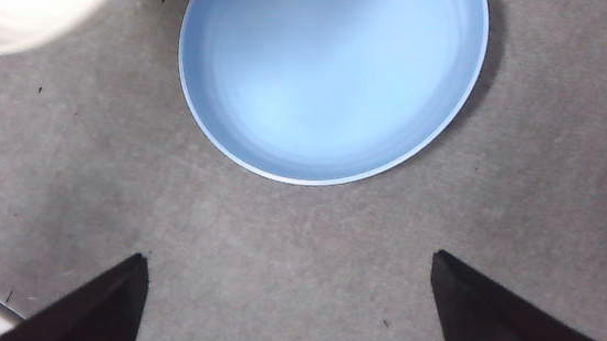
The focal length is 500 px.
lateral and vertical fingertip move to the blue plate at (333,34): 29 millimetres to the right; 22 millimetres up
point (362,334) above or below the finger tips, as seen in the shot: below
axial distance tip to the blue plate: 242 millimetres
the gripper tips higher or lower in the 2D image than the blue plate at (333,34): lower
